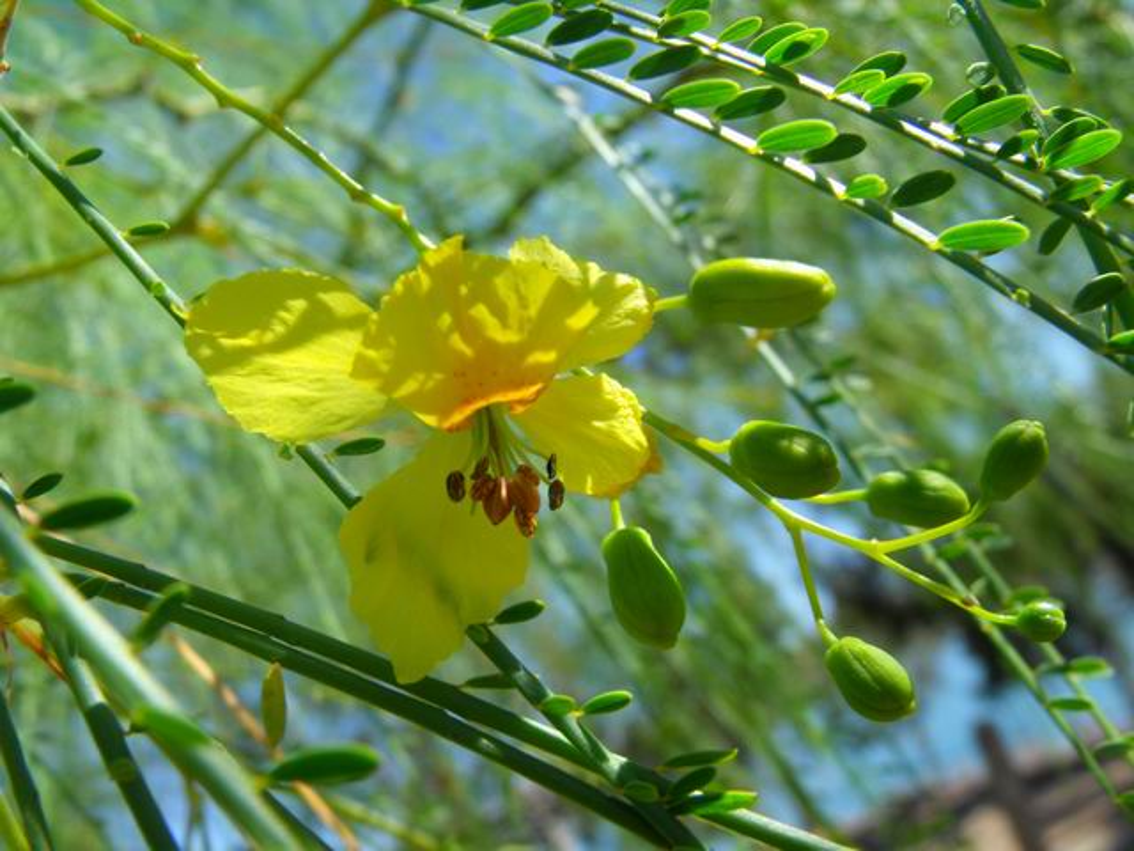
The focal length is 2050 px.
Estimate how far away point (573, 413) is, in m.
0.14
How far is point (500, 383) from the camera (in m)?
0.14
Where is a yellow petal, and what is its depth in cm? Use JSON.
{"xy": [495, 330], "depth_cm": 13.6}
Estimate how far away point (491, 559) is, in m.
0.14
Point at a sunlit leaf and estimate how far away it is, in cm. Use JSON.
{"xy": [984, 236], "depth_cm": 13.4}
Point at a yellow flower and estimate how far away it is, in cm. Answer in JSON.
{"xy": [459, 390], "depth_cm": 13.8}
